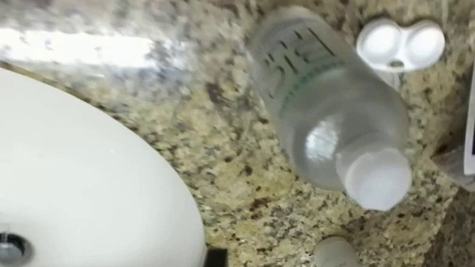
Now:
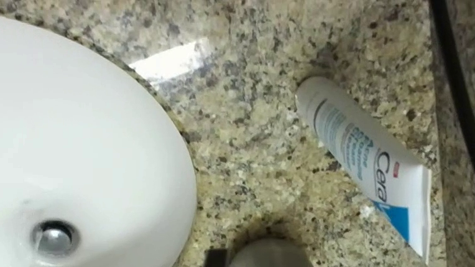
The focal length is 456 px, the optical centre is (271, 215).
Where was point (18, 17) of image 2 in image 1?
[115, 118]
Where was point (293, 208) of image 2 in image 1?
out of view
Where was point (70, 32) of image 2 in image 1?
[156, 144]
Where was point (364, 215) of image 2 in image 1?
out of view
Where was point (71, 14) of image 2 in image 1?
[165, 131]
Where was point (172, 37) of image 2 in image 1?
[242, 175]
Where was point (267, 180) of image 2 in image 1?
out of view
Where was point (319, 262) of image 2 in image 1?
out of view
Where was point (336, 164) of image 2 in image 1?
out of view
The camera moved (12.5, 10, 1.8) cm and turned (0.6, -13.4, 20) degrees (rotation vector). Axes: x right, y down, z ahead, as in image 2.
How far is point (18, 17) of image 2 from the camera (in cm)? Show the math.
Same point in image 1: (115, 118)
Lens distortion: small
With the camera's turn undone = (115, 118) rotated by (-0.6, 13.4, -20) degrees = (204, 166)
Disparity in x = 204 - 18 = 186 px
Pixels from centre = 204 - 271 = -67 px
Depth = (focal length * move right - pixels from centre * move ahead) / disparity = (456 * 12.5 - (-67) * 1.8) / 186 = (5700 - (-120.6)) / 186 = 5820.6 / 186 = 31.3 cm
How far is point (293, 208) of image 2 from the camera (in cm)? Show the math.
Same point in image 1: out of view, so can't triangulate
Estimated depth ≈ 44.6 cm
